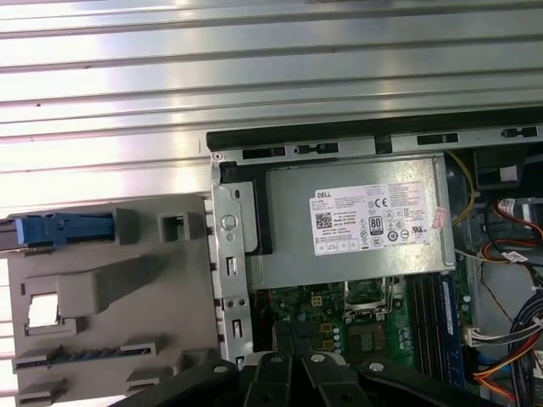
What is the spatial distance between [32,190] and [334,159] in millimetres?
347

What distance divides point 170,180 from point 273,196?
197 mm

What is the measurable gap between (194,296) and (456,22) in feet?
1.440

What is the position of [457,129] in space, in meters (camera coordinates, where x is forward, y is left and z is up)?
(0.215, -0.121, 0.050)

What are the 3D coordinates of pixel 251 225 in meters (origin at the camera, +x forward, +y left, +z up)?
(0.208, 0.011, -0.011)

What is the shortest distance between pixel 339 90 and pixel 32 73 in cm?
35.2

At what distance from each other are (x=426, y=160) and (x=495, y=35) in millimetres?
294

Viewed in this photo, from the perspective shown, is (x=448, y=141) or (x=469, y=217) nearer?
(x=448, y=141)

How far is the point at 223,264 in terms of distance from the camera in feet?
0.674

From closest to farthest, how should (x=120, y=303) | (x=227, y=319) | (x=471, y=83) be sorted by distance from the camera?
(x=227, y=319), (x=120, y=303), (x=471, y=83)

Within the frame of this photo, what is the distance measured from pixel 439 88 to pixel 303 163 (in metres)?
0.269

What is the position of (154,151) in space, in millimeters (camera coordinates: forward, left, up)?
(379, 129, 63)

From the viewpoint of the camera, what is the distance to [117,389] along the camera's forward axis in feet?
1.182

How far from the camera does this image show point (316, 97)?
1.266 feet

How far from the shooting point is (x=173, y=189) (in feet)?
1.239

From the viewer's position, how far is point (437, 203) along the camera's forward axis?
0.223 metres

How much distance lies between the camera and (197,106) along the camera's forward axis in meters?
0.382

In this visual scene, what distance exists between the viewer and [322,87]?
38.7cm

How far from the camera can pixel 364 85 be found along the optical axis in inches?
15.27

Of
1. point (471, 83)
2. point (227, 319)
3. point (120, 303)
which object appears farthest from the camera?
point (471, 83)

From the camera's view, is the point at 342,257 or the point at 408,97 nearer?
the point at 342,257

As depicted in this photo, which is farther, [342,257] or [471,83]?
[471,83]

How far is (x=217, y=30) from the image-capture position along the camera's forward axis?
386 millimetres
